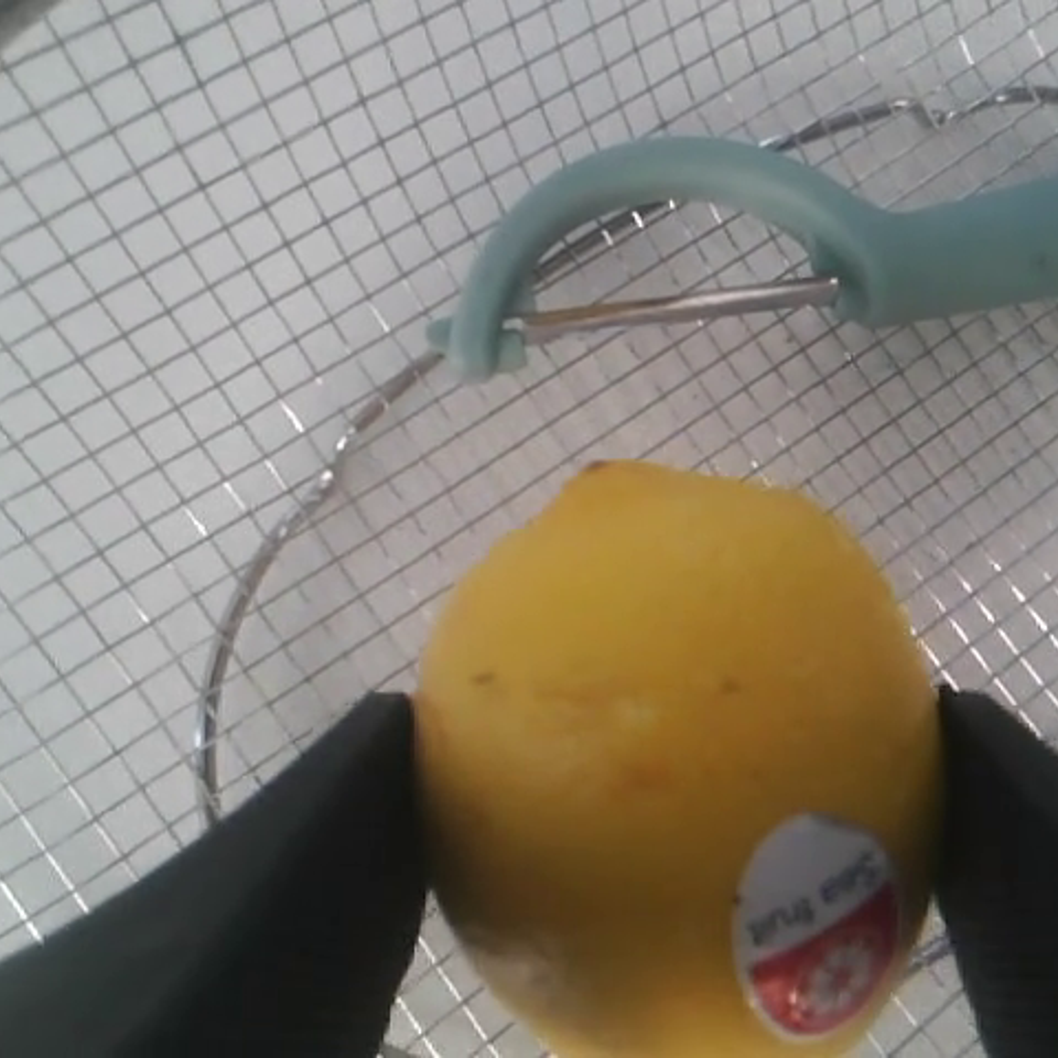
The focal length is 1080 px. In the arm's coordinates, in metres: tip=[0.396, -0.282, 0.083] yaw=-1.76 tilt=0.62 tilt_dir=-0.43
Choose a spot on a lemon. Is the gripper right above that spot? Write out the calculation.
Lemon: pixel (677, 748)
Where the gripper would land: (677, 770)
Error right in the image ≈ -0.004 m
Error up in the image ≈ 0.002 m
Image right, in the arm's axes = (cos(yaw), sin(yaw)) = (cos(-1.76), sin(-1.76)) = (-0.188, -0.982)
Image up, in the arm's axes = (-sin(yaw), cos(yaw)) = (0.982, -0.188)
Move = error right × image right + error up × image up = -0.004 × (-0.188, -0.982) + 0.002 × (0.982, -0.188) = (0.003, 0.004) m
Goal = tip + move = (0.396, -0.282) + (0.003, 0.004) = (0.399, -0.278) m
Distance to move = √(0.003² + 0.004²) = 0.005 m
Lined up (within 0.02 m)? 0.005 < 0.02, so yes
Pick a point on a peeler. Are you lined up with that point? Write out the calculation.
Peeler: pixel (1021, 234)
Where the gripper would land: (677, 770)
Error right in the image ≈ 0.059 m
Error up in the image ≈ 0.081 m
Image right, in the arm's axes = (cos(yaw), sin(yaw)) = (cos(-1.76), sin(-1.76)) = (-0.188, -0.982)
Image up, in the arm's axes = (-sin(yaw), cos(yaw)) = (0.982, -0.188)
Move = error right × image right + error up × image up = 0.059 × (-0.188, -0.982) + 0.081 × (0.982, -0.188) = (0.068, -0.073) m
Goal = tip + move = (0.396, -0.282) + (0.068, -0.073) = (0.464, -0.355) m
Distance to move = √(0.068² + (-0.073)²) = 0.100 m
Lined up (within 0.02 m)? 0.100 ≥ 0.02, so no
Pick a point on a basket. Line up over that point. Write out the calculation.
Basket: pixel (139, 331)
Where the gripper would land: (677, 770)
Error right in the image ≈ -0.068 m
Error up in the image ≈ 0.055 m
Image right, in the arm's axes = (cos(yaw), sin(yaw)) = (cos(-1.76), sin(-1.76)) = (-0.188, -0.982)
Image up, in the arm's axes = (-sin(yaw), cos(yaw)) = (0.982, -0.188)
Move = error right × image right + error up × image up = -0.068 × (-0.188, -0.982) + 0.055 × (0.982, -0.188) = (0.067, 0.056) m
Goal = tip + move = (0.396, -0.282) + (0.067, 0.056) = (0.463, -0.226) m
Distance to move = √(0.067² + 0.056²) = 0.087 m
Lined up to begin with (within 0.02 m)? 0.087 ≥ 0.02, so no
